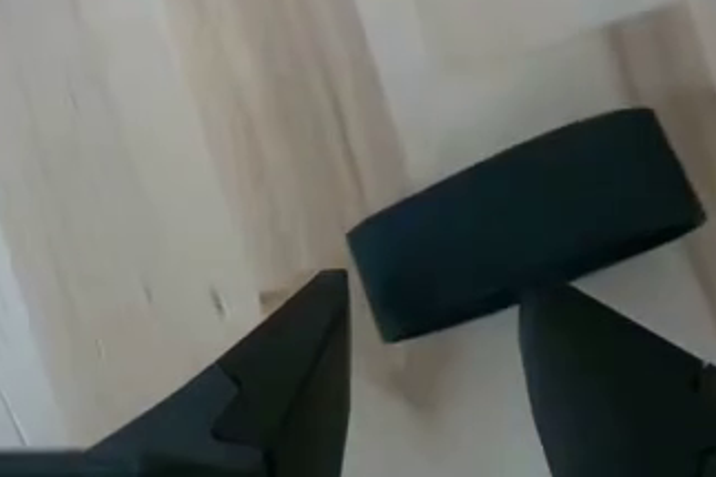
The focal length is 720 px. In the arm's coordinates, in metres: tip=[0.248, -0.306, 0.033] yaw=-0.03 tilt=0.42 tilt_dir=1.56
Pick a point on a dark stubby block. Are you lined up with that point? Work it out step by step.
Dark stubby block: at (522, 222)
Going straight down, the gripper lands at: (435, 299)
Gap right in the image ≈ 0.014 m
Gap up in the image ≈ 0.012 m
Image right, in the arm's axes = (cos(yaw), sin(yaw)) = (cos(-0.03), sin(-0.03)) = (1.000, -0.030)
Image up, in the arm's axes = (-sin(yaw), cos(yaw)) = (0.030, 1.000)
Move = gap right × image right + gap up × image up = 0.014 × (1.000, -0.030) + 0.012 × (0.030, 1.000) = (0.014, 0.012) m
Target = tip + move = (0.248, -0.306) + (0.014, 0.012) = (0.262, -0.294) m
Length of the move = √(0.014² + 0.012²) = 0.018 m
Lined up (within 0.02 m)? 0.018 < 0.02, so yes
